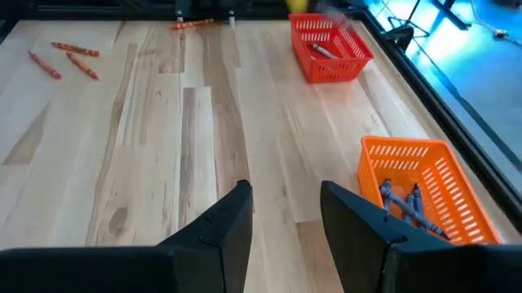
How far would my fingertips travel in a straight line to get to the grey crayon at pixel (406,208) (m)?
0.264
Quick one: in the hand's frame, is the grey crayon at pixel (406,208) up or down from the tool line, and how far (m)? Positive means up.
-0.125
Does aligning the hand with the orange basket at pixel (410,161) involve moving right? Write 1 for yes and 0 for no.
1
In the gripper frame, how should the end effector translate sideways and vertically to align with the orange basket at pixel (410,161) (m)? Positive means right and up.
(0.179, -0.085)
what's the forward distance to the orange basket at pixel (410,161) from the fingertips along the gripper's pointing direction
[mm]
222
